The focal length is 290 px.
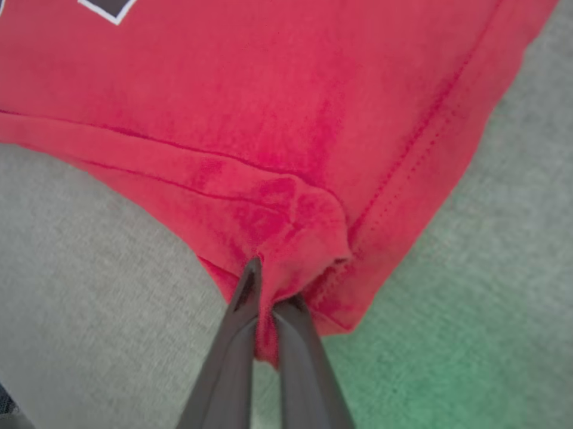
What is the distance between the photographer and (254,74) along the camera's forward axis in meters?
0.107

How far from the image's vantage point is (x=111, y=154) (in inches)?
4.52

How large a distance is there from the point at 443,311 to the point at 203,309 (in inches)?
3.22

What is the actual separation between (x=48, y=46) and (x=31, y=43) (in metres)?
0.012

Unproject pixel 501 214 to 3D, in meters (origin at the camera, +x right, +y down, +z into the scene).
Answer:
(0.066, 0.000, 0.096)

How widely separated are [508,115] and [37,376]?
222 millimetres

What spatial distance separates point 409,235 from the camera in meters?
0.097

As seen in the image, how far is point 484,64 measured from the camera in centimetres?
9.2

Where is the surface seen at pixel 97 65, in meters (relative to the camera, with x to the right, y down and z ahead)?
(-0.082, -0.065, 0.119)

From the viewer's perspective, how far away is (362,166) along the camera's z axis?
3.87 inches

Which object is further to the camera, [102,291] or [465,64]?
[102,291]

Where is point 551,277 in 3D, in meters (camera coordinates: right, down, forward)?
(0.080, 0.019, 0.093)

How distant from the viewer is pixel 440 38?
0.305 ft

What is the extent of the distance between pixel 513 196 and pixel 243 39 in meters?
0.105

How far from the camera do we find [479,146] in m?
0.098

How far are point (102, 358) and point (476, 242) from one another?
150 millimetres

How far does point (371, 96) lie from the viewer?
9.8cm

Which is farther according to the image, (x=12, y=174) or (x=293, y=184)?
(x=12, y=174)

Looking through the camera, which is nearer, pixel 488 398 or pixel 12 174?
pixel 488 398

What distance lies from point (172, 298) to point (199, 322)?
14 millimetres

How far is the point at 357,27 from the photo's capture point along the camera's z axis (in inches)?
3.89
